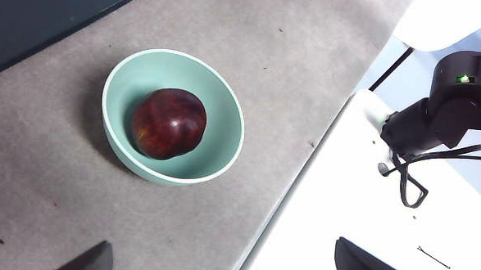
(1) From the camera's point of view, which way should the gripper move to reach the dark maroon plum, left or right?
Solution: left
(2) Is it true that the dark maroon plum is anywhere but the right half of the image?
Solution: yes
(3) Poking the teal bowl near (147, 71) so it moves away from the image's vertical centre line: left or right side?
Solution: right
